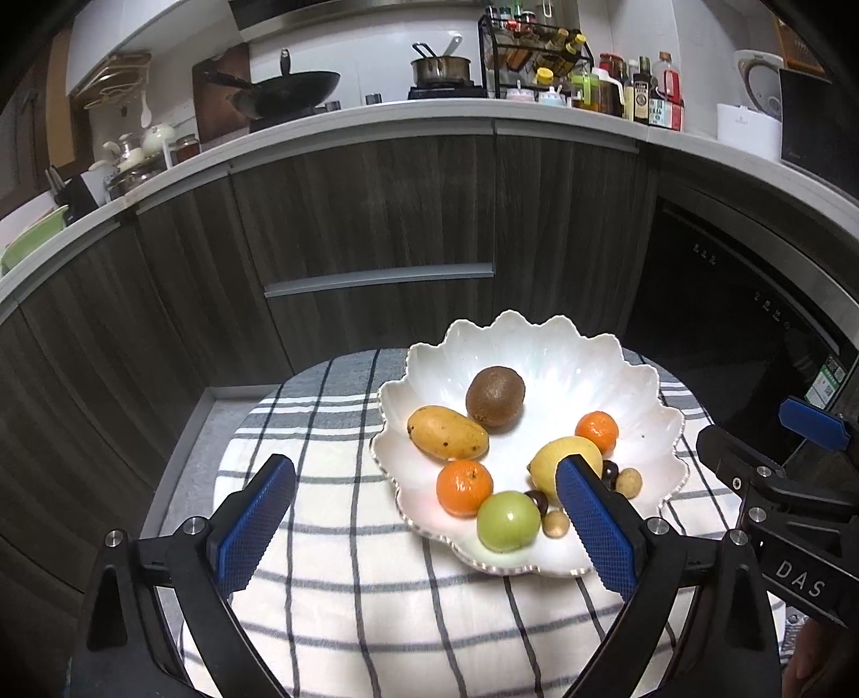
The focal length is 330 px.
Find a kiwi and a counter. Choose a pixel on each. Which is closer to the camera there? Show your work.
Kiwi: pixel (494, 396), depth ≈ 30.5 cm
Counter: pixel (430, 116), depth ≈ 50.8 cm
Comparison: 30.5 < 50.8
Closer: kiwi
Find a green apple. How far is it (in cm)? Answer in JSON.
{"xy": [508, 521], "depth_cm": 21.2}
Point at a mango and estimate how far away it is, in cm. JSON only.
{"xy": [447, 434], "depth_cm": 28.4}
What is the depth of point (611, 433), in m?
0.270
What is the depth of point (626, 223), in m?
0.655
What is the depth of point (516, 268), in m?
0.757
